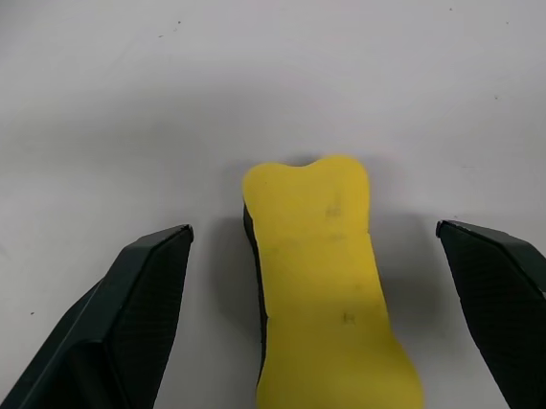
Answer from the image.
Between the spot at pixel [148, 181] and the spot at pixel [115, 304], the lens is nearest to the spot at pixel [115, 304].
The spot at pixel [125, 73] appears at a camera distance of 13.9 cm.
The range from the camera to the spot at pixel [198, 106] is 13.2 cm.
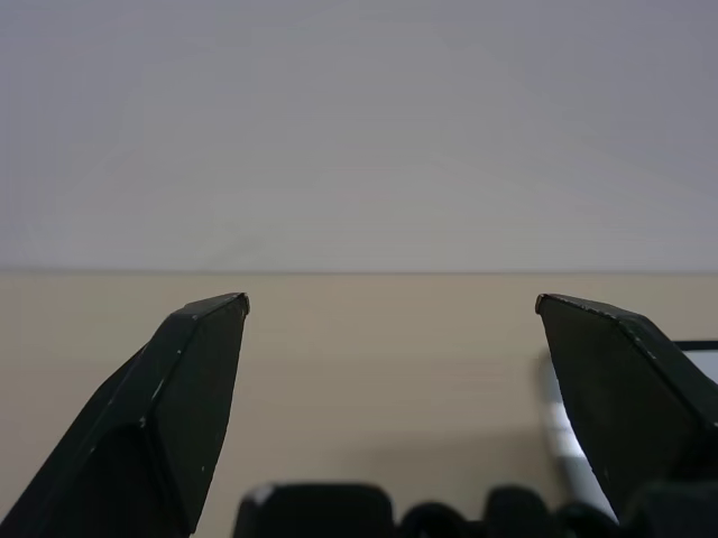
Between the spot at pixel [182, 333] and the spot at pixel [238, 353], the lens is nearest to the spot at pixel [182, 333].
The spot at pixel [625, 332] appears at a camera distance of 7.1 cm.
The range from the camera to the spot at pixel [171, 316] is 7.7 cm.
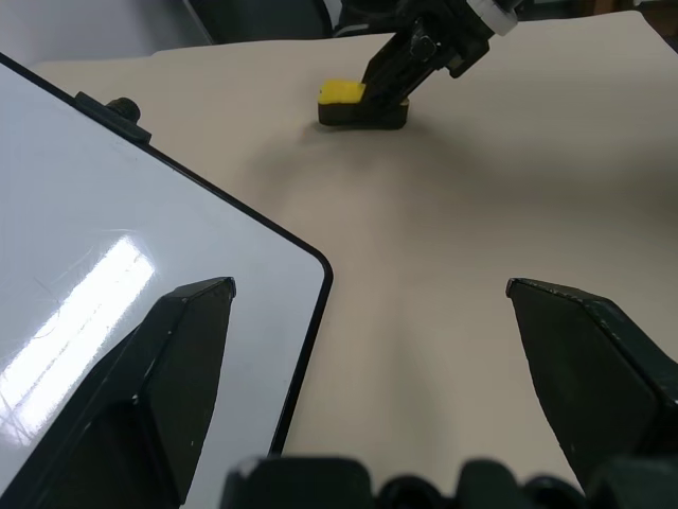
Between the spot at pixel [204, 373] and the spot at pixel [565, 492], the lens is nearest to the spot at pixel [565, 492].
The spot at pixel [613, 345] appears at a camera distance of 6.6 cm.
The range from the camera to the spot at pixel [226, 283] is 9.8 cm.
